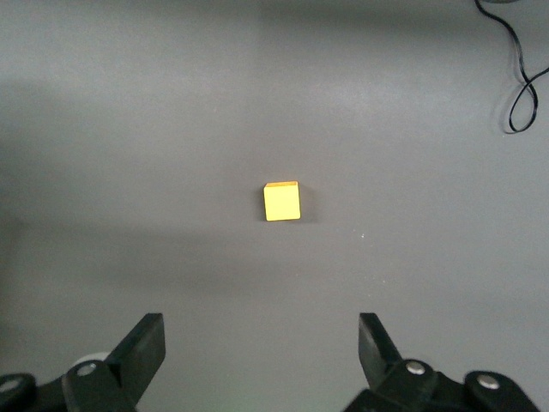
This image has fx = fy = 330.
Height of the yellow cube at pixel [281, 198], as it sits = 5.2 cm
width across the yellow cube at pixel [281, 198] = 4.9 cm
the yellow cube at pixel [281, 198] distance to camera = 49.0 cm
